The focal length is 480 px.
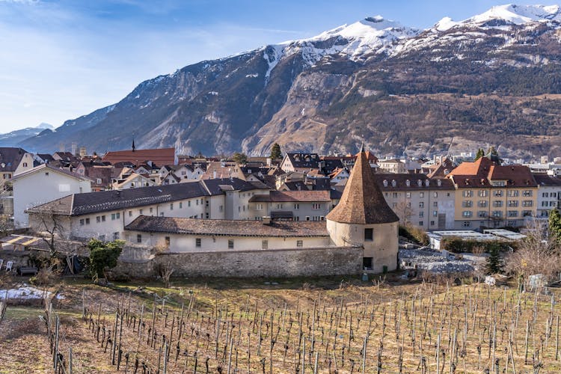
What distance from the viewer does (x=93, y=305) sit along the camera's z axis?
26.8 metres

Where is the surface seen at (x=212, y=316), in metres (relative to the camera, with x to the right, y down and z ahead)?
(-3.96, 7.50, 27.55)

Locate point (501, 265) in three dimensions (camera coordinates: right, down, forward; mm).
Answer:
(21581, 7632, 46531)

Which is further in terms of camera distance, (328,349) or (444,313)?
(444,313)

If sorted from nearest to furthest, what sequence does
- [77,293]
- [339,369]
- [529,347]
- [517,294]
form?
[339,369]
[529,347]
[77,293]
[517,294]

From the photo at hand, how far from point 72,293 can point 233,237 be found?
1885 cm

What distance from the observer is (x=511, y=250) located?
197 feet

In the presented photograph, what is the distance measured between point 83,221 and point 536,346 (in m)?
36.8

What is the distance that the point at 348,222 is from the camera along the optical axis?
147ft

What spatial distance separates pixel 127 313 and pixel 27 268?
15684 millimetres

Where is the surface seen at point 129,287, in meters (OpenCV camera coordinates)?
(-10.57, 7.02, 33.25)

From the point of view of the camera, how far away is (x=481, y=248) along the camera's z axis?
62.2 m

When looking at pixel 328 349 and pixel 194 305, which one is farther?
pixel 194 305

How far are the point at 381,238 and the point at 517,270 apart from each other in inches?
474

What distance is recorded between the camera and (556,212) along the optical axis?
57.9 meters

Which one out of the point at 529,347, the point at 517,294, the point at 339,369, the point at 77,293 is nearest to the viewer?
the point at 339,369

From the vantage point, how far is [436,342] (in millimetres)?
23875

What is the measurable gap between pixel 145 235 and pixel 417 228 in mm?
42884

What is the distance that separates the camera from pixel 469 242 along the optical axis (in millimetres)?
64688

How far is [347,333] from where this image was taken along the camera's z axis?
25.0 m

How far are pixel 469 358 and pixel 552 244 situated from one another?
132 feet

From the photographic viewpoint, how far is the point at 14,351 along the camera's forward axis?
56.3 feet

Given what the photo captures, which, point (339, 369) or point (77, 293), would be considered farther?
point (77, 293)
